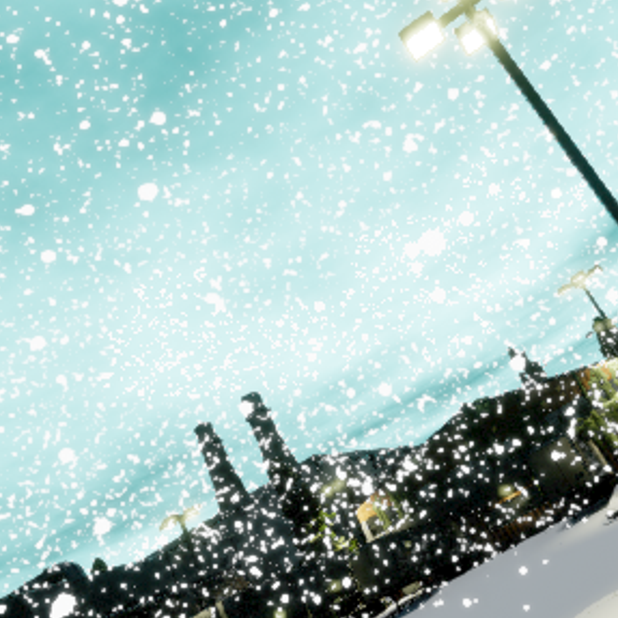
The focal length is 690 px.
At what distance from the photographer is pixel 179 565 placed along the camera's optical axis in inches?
1926

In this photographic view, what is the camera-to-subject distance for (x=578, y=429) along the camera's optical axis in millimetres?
49407

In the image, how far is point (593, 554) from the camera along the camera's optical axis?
2143 centimetres

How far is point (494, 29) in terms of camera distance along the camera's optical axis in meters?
12.1

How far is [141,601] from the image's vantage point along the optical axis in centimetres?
4074

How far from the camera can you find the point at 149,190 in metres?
4.65

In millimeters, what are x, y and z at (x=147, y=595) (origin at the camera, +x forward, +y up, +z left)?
(45326, -17934, 9752)

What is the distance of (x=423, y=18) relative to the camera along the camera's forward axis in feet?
37.1

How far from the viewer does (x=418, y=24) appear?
1134 cm

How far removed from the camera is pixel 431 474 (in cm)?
5398
